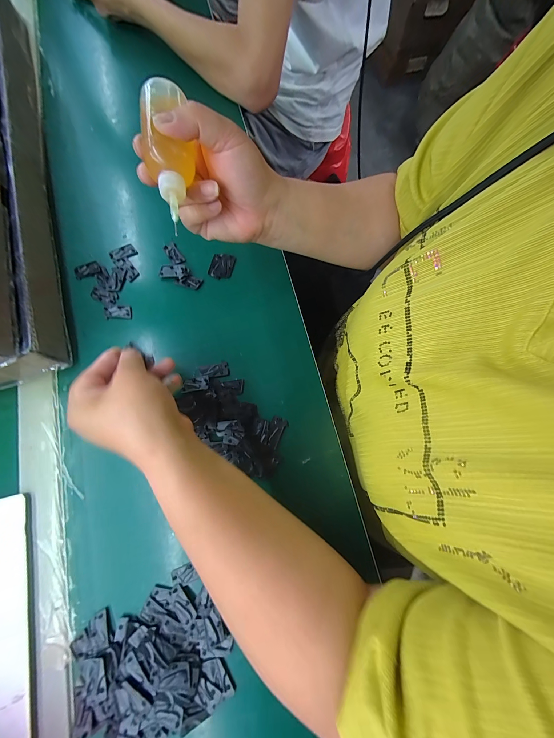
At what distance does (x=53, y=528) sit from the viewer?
11.12 inches

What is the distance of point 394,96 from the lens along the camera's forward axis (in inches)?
49.84

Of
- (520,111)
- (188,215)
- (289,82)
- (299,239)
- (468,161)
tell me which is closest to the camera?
(520,111)

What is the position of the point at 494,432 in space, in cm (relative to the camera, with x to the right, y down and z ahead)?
(12.0, 3.5, 15.2)

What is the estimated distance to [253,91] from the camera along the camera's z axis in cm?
39.8

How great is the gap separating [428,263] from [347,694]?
0.270 m

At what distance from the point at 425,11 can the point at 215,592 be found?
6.256 feet

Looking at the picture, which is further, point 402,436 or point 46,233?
point 46,233

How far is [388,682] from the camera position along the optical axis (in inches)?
5.47

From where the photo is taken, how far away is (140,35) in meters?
0.470

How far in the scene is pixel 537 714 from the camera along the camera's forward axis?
0.102m

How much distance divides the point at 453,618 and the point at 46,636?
35.1 centimetres

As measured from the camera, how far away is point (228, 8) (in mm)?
923

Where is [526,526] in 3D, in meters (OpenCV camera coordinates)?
(0.116, 0.073, 0.128)

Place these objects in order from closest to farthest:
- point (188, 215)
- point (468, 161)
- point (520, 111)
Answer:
1. point (520, 111)
2. point (468, 161)
3. point (188, 215)

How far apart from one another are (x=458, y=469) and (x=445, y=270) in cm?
13.4

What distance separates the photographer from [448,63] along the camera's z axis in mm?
1006

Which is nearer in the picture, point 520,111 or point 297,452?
point 520,111

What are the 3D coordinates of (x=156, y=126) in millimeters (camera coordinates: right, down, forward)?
(-87, -175, 200)

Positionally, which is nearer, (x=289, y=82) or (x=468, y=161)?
(x=468, y=161)

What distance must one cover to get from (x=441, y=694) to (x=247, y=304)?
0.349 m

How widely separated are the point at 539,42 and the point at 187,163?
0.229 m

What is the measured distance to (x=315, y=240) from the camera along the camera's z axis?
0.302 m
